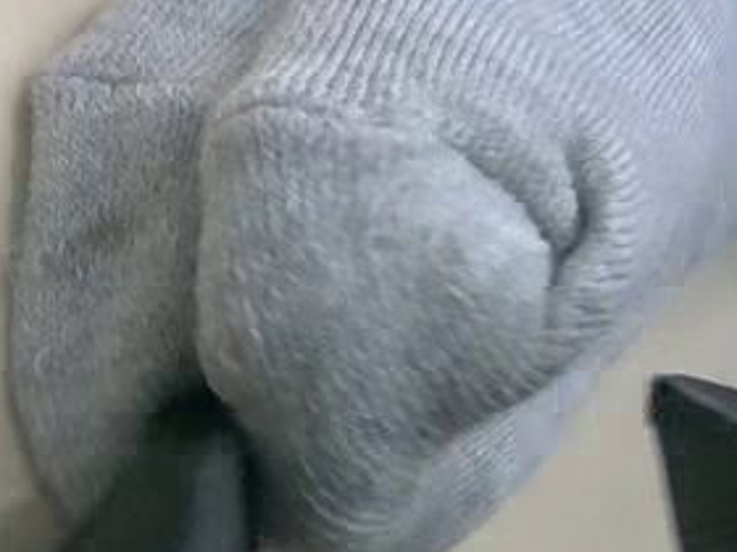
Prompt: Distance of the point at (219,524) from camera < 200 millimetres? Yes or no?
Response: Yes

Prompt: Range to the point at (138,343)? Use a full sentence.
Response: The camera sees the point at (138,343) at a depth of 93 millimetres.

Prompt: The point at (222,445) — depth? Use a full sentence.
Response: Seen from the camera, the point at (222,445) lies at a depth of 77 millimetres.

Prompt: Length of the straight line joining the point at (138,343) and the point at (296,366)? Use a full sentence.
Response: A straight line from the point at (138,343) to the point at (296,366) would be 24 millimetres long.

